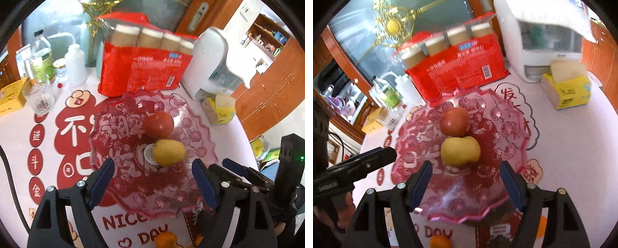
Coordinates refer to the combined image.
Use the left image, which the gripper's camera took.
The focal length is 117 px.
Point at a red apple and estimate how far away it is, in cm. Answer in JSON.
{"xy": [160, 124], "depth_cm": 23.7}
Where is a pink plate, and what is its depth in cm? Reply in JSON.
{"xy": [197, 122], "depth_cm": 29.1}
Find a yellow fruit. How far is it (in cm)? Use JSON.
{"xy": [168, 152], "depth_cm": 21.7}
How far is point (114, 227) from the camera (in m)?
0.163
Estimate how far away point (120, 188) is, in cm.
21.0
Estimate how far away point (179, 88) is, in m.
0.446
